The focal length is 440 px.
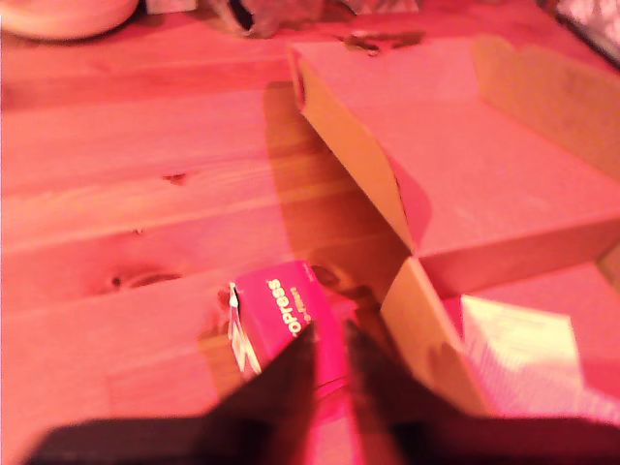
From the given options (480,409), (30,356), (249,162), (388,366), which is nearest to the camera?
(388,366)

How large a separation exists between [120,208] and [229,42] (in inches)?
9.79

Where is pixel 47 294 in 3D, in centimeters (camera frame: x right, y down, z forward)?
(-16.0, 3.5, 26.5)

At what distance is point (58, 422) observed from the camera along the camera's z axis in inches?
8.79

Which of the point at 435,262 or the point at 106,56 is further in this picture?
the point at 106,56

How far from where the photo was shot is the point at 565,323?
12.08 inches

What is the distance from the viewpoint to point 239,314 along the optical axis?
0.213 metres

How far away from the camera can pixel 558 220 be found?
289mm

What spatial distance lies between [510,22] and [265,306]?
1.949ft

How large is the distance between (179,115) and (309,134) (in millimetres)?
115

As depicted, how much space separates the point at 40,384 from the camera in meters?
0.233

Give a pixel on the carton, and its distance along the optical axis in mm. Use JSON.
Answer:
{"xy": [282, 325], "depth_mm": 195}

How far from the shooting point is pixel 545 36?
1.946 feet

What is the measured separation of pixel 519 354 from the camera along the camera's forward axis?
0.284 meters

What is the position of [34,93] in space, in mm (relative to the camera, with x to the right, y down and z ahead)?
(-237, -122, 374)

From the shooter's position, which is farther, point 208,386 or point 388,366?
point 208,386

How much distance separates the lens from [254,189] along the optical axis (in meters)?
0.342

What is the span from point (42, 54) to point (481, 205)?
1.348 feet
